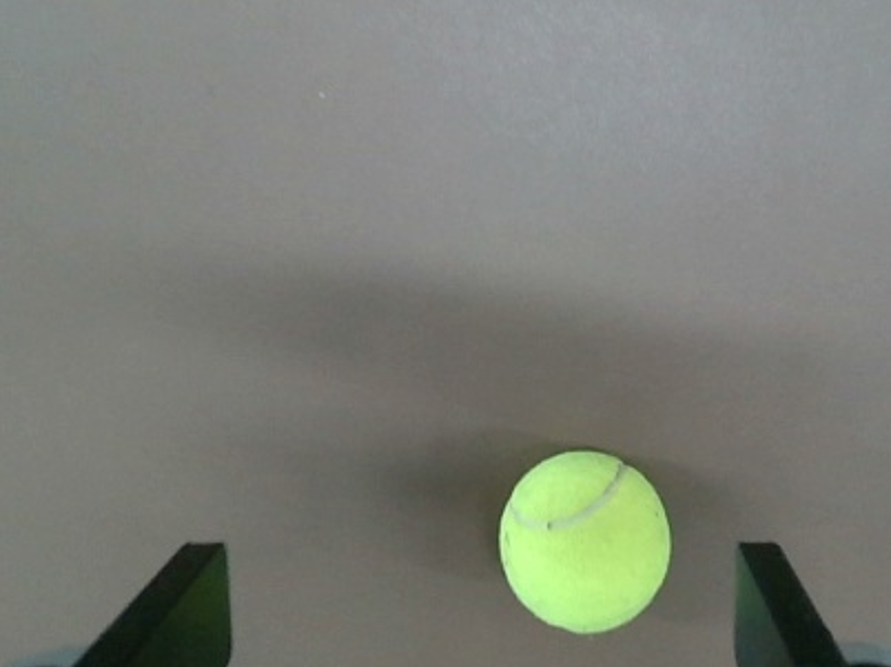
**Report the distance the ball lies ahead of the fingertips along the gripper's heading.
(a) 0.300 m (b) 0.032 m (c) 0.142 m (d) 0.067 m**
(c) 0.142 m

**Does reaching the ball mean moving the hand left or right?
(a) right (b) left**
(a) right

